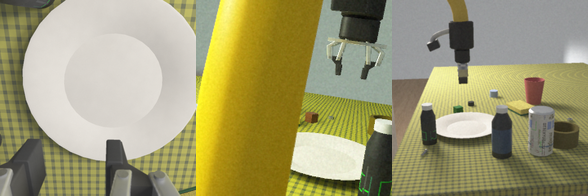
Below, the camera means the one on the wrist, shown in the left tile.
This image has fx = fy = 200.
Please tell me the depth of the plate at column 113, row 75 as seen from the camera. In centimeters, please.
26.4 centimeters
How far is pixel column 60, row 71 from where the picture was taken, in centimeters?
26.2 centimeters
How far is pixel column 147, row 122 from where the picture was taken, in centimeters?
28.4 centimeters
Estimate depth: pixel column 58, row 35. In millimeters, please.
240 millimeters
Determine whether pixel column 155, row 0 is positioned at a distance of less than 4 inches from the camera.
no
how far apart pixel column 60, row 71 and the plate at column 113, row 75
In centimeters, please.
6.8 centimeters
